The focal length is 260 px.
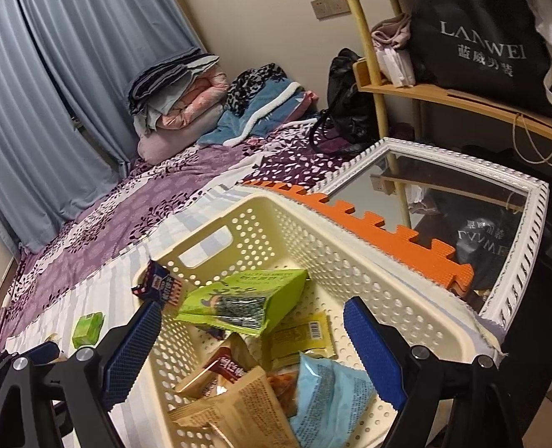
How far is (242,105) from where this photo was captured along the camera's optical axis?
115.3 centimetres

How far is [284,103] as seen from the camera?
1.118m

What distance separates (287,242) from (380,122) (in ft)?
1.566

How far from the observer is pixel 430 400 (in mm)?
49

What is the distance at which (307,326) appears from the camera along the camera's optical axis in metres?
0.254

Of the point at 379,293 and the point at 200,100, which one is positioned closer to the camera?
the point at 379,293

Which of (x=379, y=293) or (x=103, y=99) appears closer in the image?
(x=379, y=293)

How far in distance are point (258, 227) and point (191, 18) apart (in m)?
1.878

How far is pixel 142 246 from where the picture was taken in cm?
58.5

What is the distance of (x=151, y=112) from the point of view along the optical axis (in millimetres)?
1143

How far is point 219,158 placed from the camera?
1049 mm

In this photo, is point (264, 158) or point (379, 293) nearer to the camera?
point (379, 293)

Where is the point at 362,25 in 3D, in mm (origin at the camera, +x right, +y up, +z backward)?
(211, 455, -435)

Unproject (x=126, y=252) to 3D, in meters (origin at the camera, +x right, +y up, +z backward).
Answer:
(-0.487, -0.091, -0.734)

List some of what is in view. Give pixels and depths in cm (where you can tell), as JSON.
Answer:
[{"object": "white-framed mirror", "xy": [519, 247]}, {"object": "red-labelled wrapper", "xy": [228, 368], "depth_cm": 18.1}, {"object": "flat yellow sachet", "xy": [303, 335], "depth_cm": 24.5}, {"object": "crinkled tan foil snack bag", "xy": [245, 434], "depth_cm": 11.4}, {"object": "orange foam mat", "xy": [374, 218], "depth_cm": 36.6}, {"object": "lime-green seaweed pouch", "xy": [245, 301], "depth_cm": 19.7}]

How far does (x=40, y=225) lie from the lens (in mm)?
1101

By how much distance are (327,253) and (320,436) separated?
0.507 feet

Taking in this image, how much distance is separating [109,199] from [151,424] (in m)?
1.359
